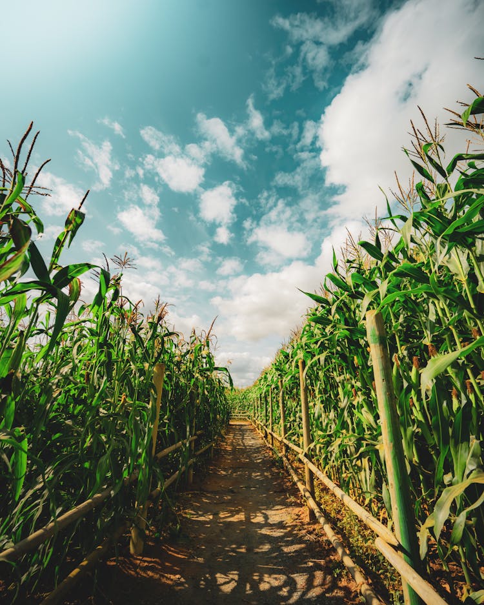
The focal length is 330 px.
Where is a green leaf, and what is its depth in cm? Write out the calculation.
Location: (19, 467)
Opposite edges: (15, 502), (24, 437)
Span in the image = sqrt((24 - 15)^2 + (502 - 437)^2) = 66 px
Real span: about 30.4 cm
Distance = focal length * real span / span in the image = 330 * 30.4 / 66 = 152.0 cm
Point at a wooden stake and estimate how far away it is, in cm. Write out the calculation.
Location: (144, 508)
Opposite edges: (136, 554), (162, 363)
Span in the image = sqrt((162 - 136)^2 + (554 - 363)^2) = 193 px
Real span: about 155.5 cm
Distance = focal length * real span / span in the image = 330 * 155.5 / 193 = 265.9 cm
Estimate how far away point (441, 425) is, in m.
1.63
